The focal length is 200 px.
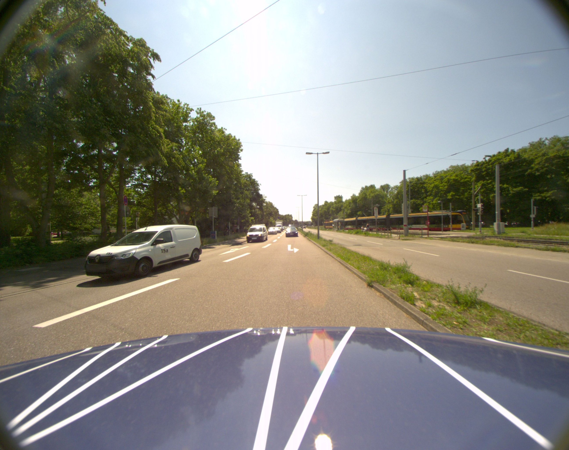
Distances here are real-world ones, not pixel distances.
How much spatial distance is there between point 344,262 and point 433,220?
37.8 meters

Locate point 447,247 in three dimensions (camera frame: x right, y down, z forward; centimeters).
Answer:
(1100, 140, 1357)

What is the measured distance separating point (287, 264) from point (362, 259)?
3.25 m

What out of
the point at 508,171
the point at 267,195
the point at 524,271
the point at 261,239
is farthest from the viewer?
the point at 267,195

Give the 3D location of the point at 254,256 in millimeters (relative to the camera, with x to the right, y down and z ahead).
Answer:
(-1748, 1667, 11206)

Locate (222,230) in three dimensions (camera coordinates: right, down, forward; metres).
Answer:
(-12.18, 0.58, 38.83)

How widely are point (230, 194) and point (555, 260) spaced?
1120 inches

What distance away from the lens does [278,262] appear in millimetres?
9113

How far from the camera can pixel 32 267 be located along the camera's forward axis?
9.29m

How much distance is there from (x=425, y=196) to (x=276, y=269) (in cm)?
6544

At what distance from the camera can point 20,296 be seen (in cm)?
555

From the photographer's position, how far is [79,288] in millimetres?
6185

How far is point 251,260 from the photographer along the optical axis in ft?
32.7

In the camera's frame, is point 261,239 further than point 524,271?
Yes

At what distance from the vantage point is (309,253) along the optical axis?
11.8m

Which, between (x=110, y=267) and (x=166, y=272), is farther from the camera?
(x=166, y=272)

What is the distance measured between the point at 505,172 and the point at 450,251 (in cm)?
4541

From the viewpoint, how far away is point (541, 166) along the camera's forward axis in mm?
35712

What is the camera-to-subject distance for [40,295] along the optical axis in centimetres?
571

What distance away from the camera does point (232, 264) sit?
30.4 feet

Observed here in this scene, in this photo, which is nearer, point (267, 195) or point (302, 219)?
point (302, 219)

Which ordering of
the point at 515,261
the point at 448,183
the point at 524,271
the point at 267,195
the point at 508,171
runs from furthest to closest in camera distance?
the point at 267,195, the point at 448,183, the point at 508,171, the point at 515,261, the point at 524,271

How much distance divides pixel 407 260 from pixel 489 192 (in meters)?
51.6
